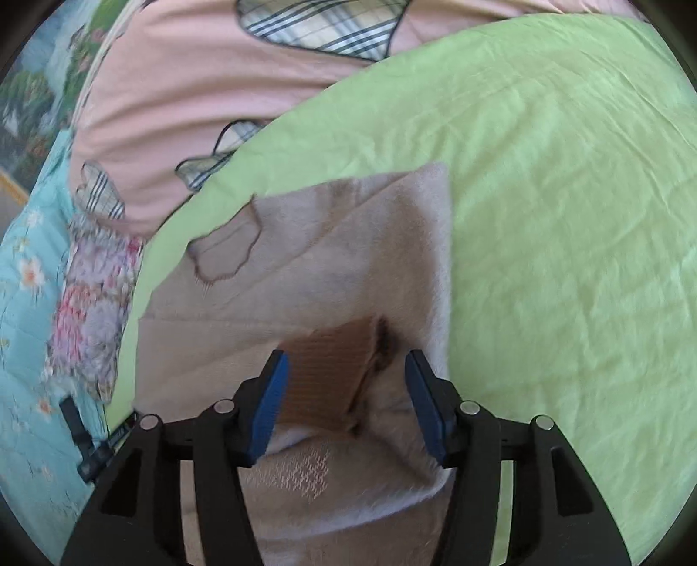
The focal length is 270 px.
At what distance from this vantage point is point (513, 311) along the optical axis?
12.3 cm

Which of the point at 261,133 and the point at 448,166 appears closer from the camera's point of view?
the point at 448,166

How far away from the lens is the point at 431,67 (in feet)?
0.70

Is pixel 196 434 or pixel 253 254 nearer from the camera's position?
pixel 196 434

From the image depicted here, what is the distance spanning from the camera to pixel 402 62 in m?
0.23

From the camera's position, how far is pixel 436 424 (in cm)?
7.2

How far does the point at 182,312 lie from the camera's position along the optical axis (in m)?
0.31

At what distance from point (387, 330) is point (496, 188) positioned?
12.1 cm

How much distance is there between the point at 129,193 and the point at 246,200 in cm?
34.5

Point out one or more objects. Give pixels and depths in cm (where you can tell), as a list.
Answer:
- green sheet (566, 217): 11.5 cm
- brown ribbed cuff (331, 371)

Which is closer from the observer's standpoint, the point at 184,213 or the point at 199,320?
the point at 199,320

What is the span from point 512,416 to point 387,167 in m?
0.21

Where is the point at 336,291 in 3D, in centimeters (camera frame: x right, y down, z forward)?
(-0.6, 0.2, 19.2)

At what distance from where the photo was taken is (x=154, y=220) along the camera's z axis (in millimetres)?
473

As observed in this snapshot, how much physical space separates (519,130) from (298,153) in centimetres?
24.4

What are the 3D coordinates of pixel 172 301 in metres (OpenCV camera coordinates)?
(-0.247, 0.018, 0.327)

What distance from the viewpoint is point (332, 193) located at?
23.0cm

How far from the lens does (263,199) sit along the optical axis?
0.850 ft
